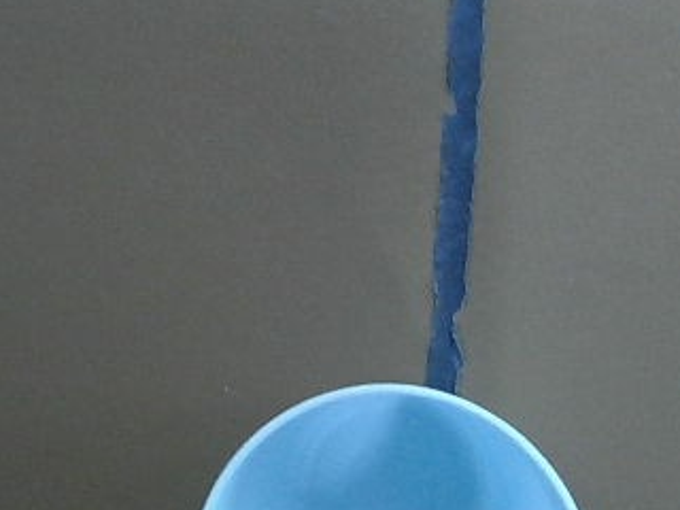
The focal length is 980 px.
Taking depth into account, what's the distance between the point at (86,205) and the point at (551,281)?
approximately 130 mm
Taking depth into account, what's the distance between the point at (632,173) and the point at (487,506)?
approximately 97 mm
Taking depth into account, what's the distance between the point at (326,330) and the point at (358,15)?
approximately 87 mm
What's the depth to the point at (632,173)?
approximately 268 mm
i need the depth for the point at (86,205)
approximately 273 mm
Checking: how far is the point at (387,175) from my camera right now?
approximately 270 mm
Where along the depth axis is the point at (326,330), counting from the camera?
approximately 270 mm
